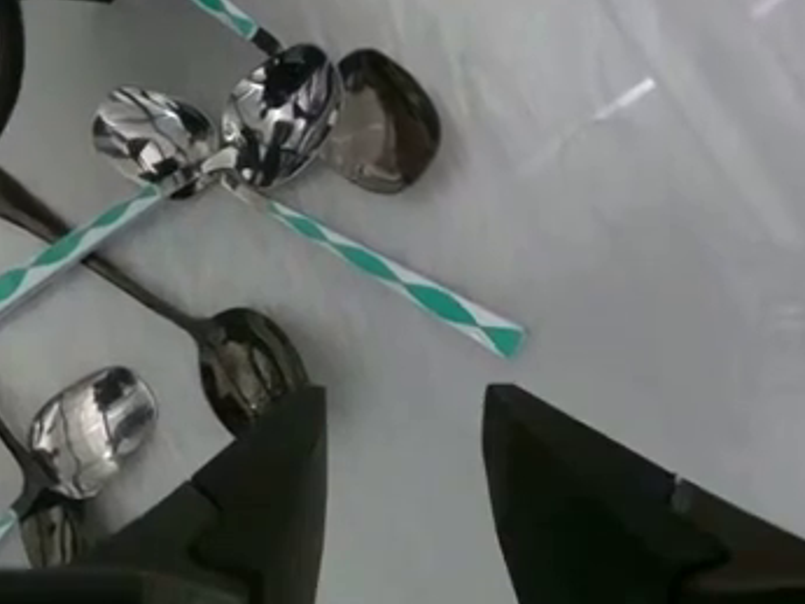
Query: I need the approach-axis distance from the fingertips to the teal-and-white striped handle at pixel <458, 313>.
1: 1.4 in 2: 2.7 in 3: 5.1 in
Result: 3
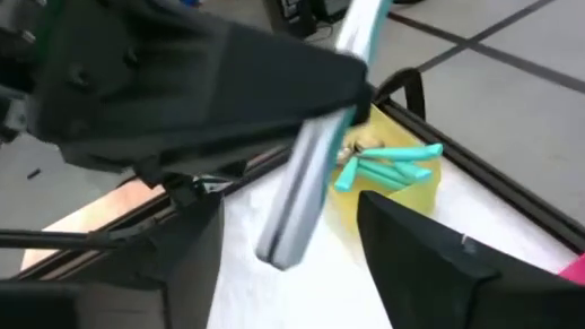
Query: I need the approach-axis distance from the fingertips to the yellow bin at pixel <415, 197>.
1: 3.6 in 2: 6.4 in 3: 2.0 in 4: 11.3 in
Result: 4
